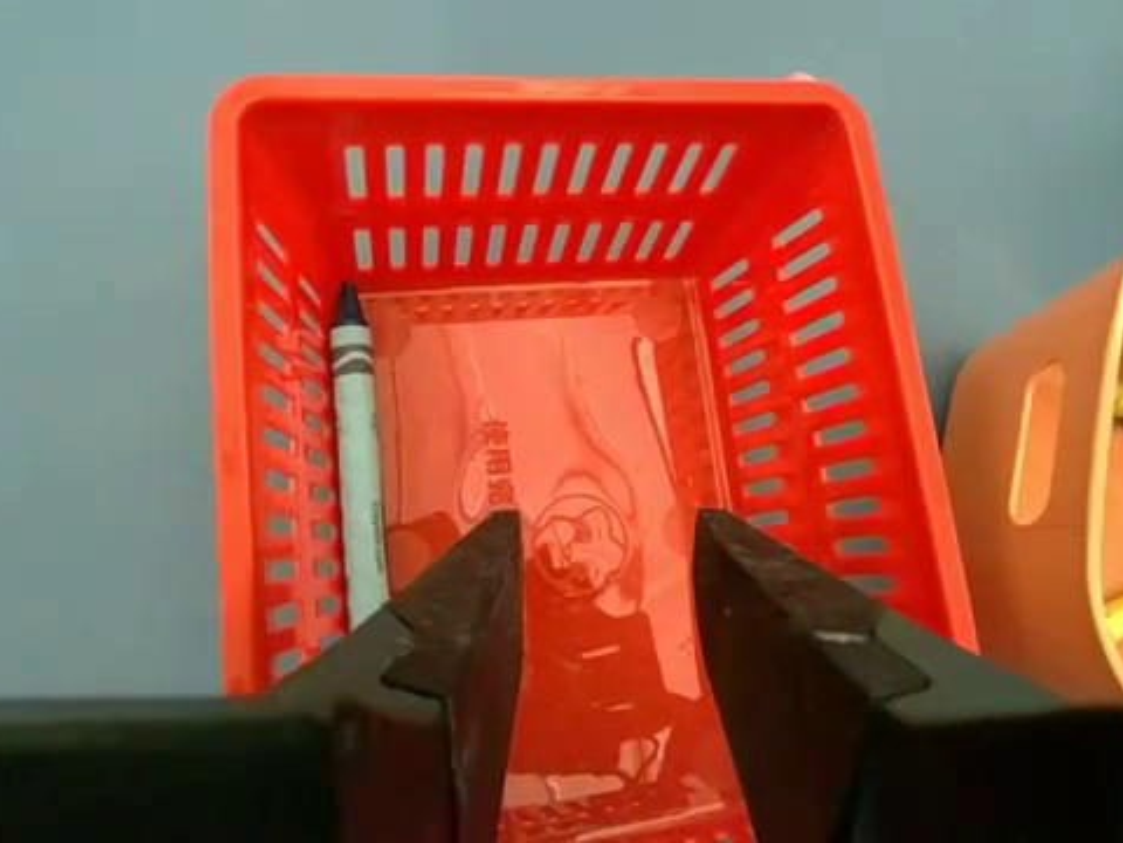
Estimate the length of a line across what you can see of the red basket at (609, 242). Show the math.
Real size ≈ 11.4 cm
Edges: (216, 456), (937, 456)
Apparent size = 937 − 216 = 721 px
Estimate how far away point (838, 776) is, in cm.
6.6
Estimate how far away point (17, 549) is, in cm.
15.2
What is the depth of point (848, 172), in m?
0.137
